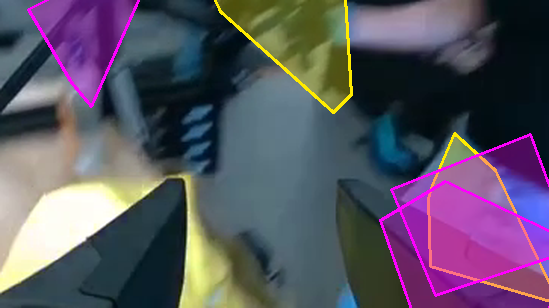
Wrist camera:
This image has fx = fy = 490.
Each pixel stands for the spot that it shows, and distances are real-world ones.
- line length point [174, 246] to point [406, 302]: 3.9 centimeters
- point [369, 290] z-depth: 9.3 centimeters
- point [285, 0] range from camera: 89.3 centimeters
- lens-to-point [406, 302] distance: 8.0 centimeters
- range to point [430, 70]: 240.3 centimeters
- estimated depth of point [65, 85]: 65.6 centimeters
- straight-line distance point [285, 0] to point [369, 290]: 85.7 centimeters
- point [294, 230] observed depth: 193.7 centimeters
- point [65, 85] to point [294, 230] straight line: 138.6 centimeters
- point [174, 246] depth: 8.8 centimeters
